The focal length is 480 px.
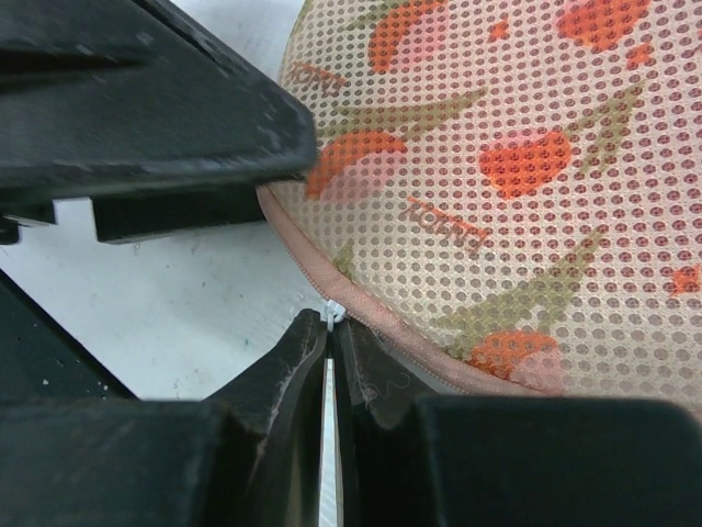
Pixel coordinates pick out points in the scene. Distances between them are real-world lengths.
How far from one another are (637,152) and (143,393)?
0.209m

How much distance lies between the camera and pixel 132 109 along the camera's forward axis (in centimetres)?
8.5

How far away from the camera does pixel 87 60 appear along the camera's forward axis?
0.083 m

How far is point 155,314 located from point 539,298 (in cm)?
16.9

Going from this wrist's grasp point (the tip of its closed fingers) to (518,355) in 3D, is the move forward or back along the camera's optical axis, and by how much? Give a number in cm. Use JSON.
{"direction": "back", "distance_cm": 3.6}

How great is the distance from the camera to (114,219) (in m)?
0.173

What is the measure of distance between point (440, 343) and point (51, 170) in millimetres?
90

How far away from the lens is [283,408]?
75mm

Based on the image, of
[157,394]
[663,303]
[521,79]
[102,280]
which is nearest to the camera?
[663,303]

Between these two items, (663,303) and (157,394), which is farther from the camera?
(157,394)

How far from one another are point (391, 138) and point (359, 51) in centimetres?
3.2

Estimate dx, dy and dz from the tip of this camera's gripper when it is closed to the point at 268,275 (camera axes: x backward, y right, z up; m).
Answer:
(-0.044, -0.027, 0.013)

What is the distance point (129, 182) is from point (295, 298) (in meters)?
0.107

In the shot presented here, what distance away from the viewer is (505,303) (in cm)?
11.7

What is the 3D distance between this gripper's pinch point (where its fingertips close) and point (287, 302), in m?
0.042

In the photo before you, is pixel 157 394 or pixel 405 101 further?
pixel 157 394

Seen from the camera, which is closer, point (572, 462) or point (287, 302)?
point (572, 462)

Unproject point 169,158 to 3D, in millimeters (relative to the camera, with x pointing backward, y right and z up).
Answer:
(-85, -33, 19)

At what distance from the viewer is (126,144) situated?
8.4 centimetres

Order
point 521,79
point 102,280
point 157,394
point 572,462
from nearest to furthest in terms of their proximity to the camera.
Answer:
point 572,462
point 521,79
point 157,394
point 102,280

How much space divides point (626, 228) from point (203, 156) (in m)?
0.098

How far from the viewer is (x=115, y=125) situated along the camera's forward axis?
8.4 centimetres

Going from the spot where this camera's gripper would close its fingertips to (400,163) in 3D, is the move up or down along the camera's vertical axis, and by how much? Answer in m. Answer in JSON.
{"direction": "up", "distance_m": 0.046}

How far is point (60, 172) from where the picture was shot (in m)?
0.080

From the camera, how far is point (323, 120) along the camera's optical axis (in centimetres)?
14.2

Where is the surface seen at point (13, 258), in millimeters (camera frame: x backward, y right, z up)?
(-268, -195, 3)

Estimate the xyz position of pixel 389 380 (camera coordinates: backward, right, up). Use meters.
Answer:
(-0.089, 0.007, -0.022)
